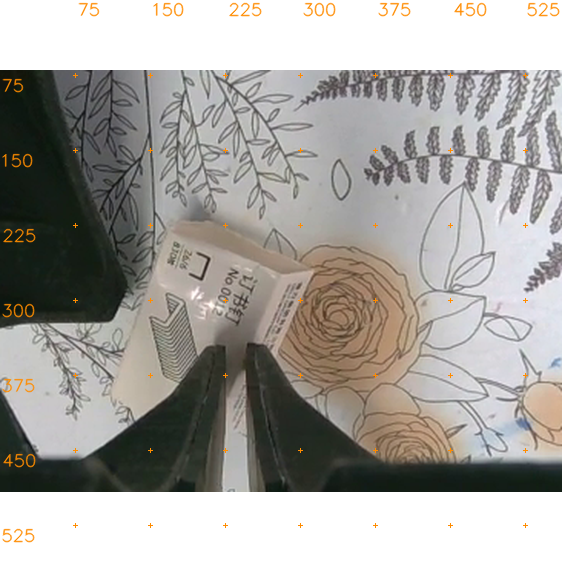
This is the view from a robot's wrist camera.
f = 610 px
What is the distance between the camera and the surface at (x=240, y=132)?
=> The surface at (x=240, y=132) lies at roughly 5.8 in from the camera.
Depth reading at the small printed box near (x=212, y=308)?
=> The estimated depth of the small printed box near (x=212, y=308) from the camera is 5.8 in.
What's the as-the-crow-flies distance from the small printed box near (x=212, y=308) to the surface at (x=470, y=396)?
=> The direct distance between the small printed box near (x=212, y=308) and the surface at (x=470, y=396) works out to 2.7 in.
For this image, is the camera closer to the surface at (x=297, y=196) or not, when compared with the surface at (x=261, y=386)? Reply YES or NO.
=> NO.
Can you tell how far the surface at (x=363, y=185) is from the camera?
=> The surface at (x=363, y=185) is at a depth of 5.7 in.
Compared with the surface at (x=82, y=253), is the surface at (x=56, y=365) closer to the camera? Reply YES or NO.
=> NO.
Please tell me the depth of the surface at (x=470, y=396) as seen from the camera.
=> The estimated depth of the surface at (x=470, y=396) from the camera is 6.0 in.
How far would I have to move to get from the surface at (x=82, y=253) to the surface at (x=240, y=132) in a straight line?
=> The segment joining the surface at (x=82, y=253) and the surface at (x=240, y=132) has a length of 1.9 in.
